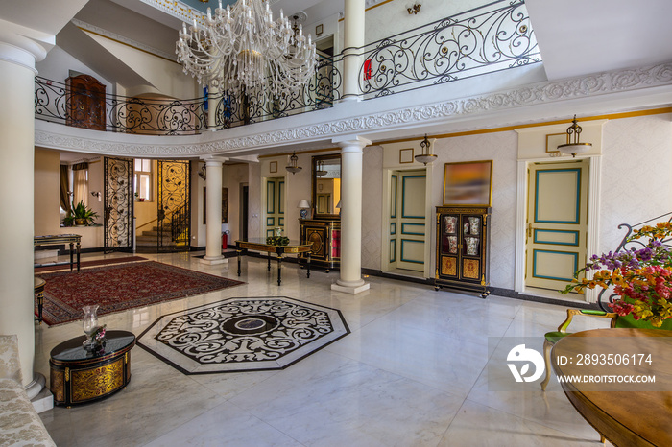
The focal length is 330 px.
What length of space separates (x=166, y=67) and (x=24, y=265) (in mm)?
9952

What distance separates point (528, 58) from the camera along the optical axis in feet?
13.5

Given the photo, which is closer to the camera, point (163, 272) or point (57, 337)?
point (57, 337)

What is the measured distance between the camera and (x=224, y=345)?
3.83 meters

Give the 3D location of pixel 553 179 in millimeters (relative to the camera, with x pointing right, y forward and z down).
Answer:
(3972, 6039, -798)

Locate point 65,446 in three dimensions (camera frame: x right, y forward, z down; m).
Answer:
(-1.79, 2.19, 1.48)

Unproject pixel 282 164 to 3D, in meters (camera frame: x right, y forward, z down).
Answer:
(-1.56, 9.66, -1.73)

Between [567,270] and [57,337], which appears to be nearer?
[57,337]

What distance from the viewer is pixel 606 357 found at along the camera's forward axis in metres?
1.56

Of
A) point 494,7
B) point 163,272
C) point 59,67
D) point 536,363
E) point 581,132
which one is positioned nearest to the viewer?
point 536,363

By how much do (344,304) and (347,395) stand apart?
8.77 feet

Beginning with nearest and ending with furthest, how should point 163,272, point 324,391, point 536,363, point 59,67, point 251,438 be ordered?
point 251,438 < point 324,391 < point 536,363 < point 163,272 < point 59,67

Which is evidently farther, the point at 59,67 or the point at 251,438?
the point at 59,67

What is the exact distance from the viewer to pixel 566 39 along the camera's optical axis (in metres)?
3.00

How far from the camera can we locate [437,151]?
6859 mm

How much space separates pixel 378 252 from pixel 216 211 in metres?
4.52

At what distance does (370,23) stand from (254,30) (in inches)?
191

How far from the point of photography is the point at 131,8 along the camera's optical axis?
805 cm

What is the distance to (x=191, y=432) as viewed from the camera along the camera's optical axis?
2.35 metres

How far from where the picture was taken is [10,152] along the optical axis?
2539 millimetres

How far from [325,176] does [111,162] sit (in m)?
7.15

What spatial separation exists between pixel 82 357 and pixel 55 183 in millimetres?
9143

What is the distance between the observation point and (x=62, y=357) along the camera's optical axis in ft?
8.57
